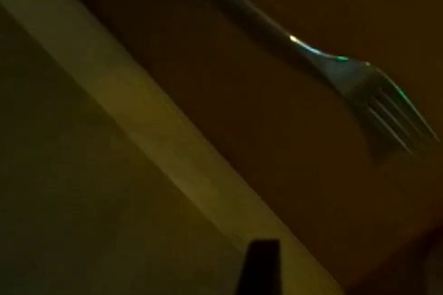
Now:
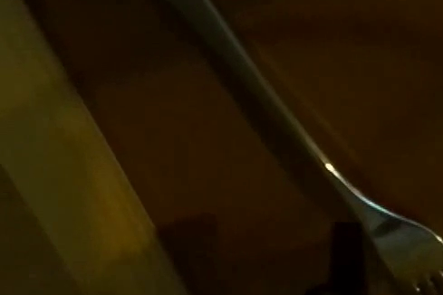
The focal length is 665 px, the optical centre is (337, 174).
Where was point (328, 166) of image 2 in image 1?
[291, 37]
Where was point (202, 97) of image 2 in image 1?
[190, 5]
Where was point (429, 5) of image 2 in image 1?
out of view
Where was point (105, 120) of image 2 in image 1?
[128, 38]
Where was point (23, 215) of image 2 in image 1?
[98, 108]
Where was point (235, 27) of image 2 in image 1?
out of view
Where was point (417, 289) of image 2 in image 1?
[368, 105]
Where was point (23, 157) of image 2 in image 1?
[86, 72]
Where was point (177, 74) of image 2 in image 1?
out of view
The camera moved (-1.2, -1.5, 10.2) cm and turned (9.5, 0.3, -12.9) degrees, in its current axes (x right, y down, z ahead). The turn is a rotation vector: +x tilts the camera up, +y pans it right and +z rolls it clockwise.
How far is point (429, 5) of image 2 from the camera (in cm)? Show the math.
In image 1: out of view, so can't triangulate
Depth by eye ≈ 18.8 cm
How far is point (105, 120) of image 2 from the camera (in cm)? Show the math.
In image 1: (128, 38)
Lens distortion: small
With the camera's turn undone = (128, 38) rotated by (-9.5, -0.3, 12.9) degrees = (152, 107)
Shift in x = 152 − 105 = 47 px
Pixels from centre = 152 − 337 = -185 px
Depth = (focal length × move right − pixels from centre × move ahead) ÷ shift = (665 × (-1.2) − (-185) × 10.2) ÷ 47 = (-798 − (-1887)) ÷ 47 = 1089 ÷ 47 = 23.2 cm
